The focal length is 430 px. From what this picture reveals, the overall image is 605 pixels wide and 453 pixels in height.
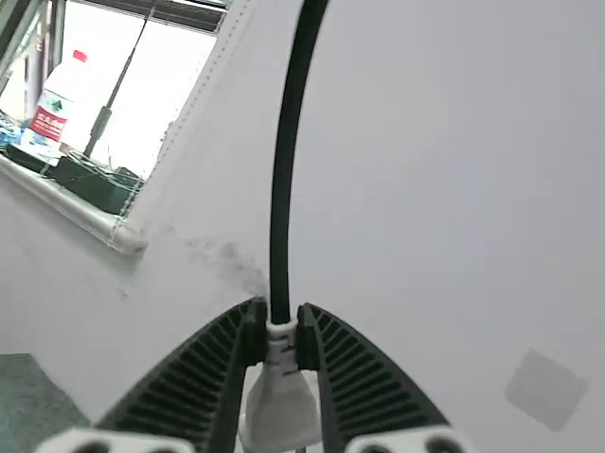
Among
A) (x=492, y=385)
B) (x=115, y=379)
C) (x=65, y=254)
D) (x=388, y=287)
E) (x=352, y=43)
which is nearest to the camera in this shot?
(x=492, y=385)

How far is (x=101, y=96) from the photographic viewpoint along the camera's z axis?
3.100ft

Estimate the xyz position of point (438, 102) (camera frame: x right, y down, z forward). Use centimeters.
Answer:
(15.7, -14.3, 49.1)

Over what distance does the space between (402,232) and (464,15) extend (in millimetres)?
262

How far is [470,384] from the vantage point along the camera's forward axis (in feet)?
1.392

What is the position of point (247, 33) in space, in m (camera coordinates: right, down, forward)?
(-0.085, -0.299, 0.665)

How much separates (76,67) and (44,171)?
0.908 feet

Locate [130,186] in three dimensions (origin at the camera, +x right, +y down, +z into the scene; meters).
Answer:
(-0.309, -0.071, 0.775)

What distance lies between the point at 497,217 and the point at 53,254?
2.354 feet

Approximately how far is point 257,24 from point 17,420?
0.652 m

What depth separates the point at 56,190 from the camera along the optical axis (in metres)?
0.759

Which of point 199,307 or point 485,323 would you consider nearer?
point 485,323

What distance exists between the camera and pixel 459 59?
487 millimetres

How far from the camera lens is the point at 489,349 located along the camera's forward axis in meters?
0.420

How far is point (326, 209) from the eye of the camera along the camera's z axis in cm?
54.2

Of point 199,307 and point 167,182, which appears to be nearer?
point 199,307

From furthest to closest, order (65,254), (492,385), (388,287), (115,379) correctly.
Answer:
(65,254) → (115,379) → (388,287) → (492,385)

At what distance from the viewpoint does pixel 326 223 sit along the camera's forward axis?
21.20 inches

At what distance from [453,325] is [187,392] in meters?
0.402

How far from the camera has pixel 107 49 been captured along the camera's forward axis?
0.963 m

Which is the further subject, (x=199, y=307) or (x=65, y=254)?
(x=65, y=254)

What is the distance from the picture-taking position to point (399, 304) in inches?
18.67

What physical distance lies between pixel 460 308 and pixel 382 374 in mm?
381
